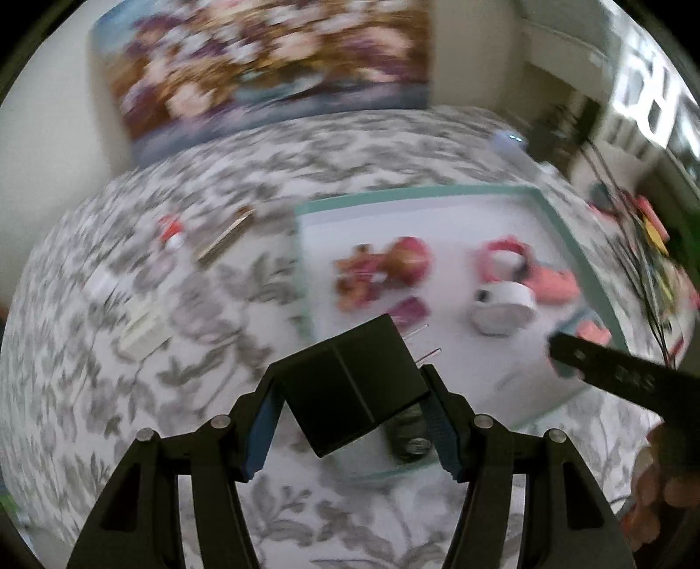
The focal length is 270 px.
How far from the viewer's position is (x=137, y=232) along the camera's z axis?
28.4 cm

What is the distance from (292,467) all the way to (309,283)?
0.150m

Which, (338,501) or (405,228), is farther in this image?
(405,228)

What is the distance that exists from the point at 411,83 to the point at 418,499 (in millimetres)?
595

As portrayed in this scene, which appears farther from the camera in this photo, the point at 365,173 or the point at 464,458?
the point at 365,173

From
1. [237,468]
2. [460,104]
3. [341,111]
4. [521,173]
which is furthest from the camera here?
[460,104]

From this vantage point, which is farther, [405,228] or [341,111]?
[341,111]

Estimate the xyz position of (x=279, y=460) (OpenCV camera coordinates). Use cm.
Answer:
(-5.0, 11.6, 16.6)

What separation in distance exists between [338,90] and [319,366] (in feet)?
1.580

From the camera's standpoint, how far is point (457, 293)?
0.731 feet

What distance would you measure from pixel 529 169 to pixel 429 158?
0.169 metres

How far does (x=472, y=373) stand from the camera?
0.190 m

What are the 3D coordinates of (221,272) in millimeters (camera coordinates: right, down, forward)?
(-126, -29, 244)

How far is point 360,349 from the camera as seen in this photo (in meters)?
0.103

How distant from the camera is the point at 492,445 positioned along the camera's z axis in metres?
0.062

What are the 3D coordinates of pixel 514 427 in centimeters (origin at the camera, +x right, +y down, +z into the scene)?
(13.1, 10.0, 16.6)

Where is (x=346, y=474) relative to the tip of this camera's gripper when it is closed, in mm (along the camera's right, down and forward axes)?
(-1, 87, 30)

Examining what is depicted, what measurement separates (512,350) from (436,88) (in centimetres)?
56.5

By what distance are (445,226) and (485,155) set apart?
20.6cm

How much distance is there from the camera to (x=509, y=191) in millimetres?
262

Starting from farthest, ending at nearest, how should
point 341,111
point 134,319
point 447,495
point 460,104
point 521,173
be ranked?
point 460,104, point 341,111, point 521,173, point 134,319, point 447,495

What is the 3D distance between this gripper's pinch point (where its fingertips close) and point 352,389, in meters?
0.033

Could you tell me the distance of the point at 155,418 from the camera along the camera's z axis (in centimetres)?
17.6

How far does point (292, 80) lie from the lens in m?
0.339

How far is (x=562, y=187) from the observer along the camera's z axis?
1.041 feet

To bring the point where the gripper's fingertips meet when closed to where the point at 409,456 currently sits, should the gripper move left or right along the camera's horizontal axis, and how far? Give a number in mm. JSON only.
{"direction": "right", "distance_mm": 40}

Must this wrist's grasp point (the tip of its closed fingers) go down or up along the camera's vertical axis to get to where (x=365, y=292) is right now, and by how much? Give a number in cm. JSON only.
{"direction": "up", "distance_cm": 4.1}
